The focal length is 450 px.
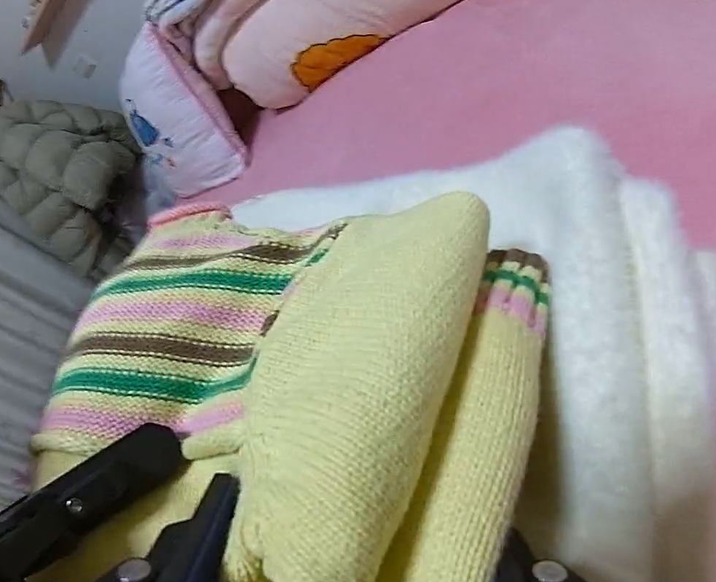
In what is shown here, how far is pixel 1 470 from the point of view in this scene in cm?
110.9

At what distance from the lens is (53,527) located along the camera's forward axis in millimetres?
88

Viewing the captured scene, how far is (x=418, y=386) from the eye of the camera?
95 mm

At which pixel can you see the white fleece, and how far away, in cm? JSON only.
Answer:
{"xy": [631, 331], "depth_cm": 10.6}

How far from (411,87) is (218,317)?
1.783 ft

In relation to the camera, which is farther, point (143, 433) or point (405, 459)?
point (143, 433)

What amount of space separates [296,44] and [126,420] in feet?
2.617

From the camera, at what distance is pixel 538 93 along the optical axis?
40.2 cm

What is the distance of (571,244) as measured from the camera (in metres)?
0.130

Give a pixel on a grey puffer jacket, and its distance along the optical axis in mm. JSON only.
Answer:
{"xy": [40, 172], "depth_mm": 1126}

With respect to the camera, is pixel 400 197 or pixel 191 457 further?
pixel 400 197

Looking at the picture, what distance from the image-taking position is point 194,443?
11.5cm

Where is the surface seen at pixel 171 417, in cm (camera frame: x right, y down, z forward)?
(-5.7, 3.7, 12.4)

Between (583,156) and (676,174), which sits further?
(676,174)

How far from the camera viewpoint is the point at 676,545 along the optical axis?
7.6 centimetres

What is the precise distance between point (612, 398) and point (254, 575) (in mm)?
97

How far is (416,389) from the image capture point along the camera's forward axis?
0.310ft

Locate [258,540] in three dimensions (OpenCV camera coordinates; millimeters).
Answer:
(-20, 50, 79)

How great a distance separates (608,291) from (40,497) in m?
0.173
